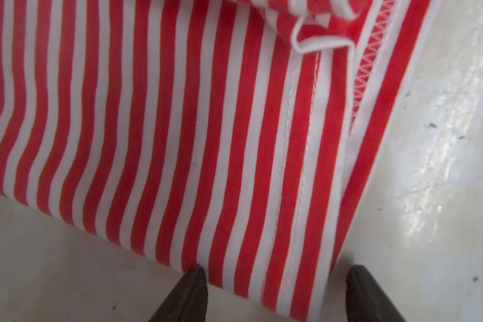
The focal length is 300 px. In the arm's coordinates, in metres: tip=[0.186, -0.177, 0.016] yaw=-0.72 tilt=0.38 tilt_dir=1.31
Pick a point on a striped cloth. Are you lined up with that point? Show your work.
Striped cloth: pixel (133, 42)
Spot straight below the gripper: (271, 287)
Offset right in the picture ≈ -0.045 m
Offset up in the picture ≈ 0.075 m
Picture right, in the arm's axes = (cos(yaw), sin(yaw)) = (cos(-0.72), sin(-0.72)) = (0.752, -0.659)
Picture up, in the arm's axes = (-sin(yaw), cos(yaw)) = (0.659, 0.752)
Move = offset right × picture right + offset up × picture up = -0.045 × (0.752, -0.659) + 0.075 × (0.659, 0.752) = (0.016, 0.086) m
New position = tip + move = (0.186, -0.177) + (0.016, 0.086) = (0.202, -0.091) m
Length of the move = √(0.016² + 0.086²) = 0.087 m
Lined up (within 0.02 m)? 0.087 ≥ 0.02, so no
